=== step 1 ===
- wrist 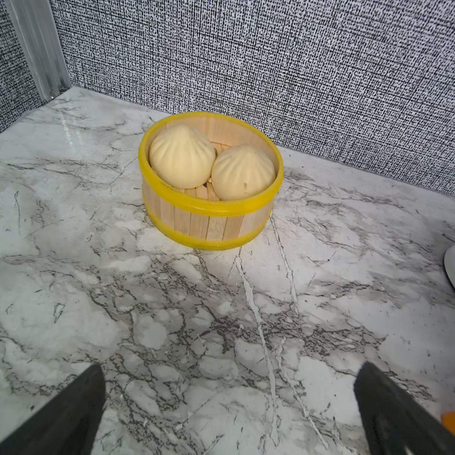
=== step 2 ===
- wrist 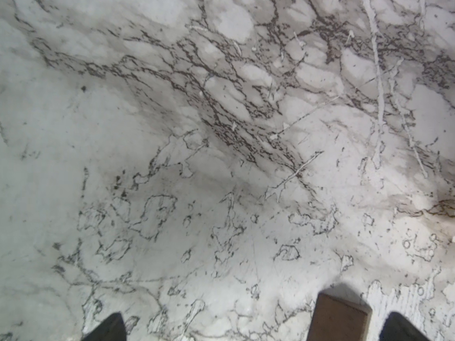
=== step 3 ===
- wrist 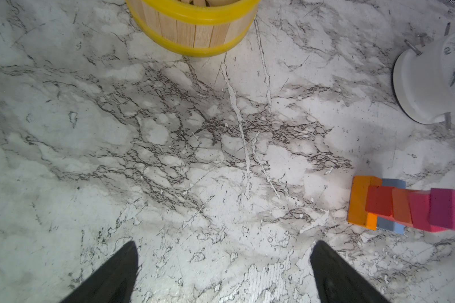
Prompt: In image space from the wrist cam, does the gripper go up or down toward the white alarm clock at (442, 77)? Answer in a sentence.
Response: Seen from the hand camera, aiming at the white alarm clock at (442, 77) calls for a shift up.

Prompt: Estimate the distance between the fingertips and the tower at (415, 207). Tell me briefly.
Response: The tower at (415, 207) lies roughly 19.5 cm from the fingertips.

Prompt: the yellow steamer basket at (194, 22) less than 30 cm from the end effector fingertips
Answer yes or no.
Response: yes

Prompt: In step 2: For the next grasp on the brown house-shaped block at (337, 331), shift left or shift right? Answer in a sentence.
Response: The side of the gripper that the brown house-shaped block at (337, 331) is on is the right.

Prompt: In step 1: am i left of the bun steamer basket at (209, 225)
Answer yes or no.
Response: no

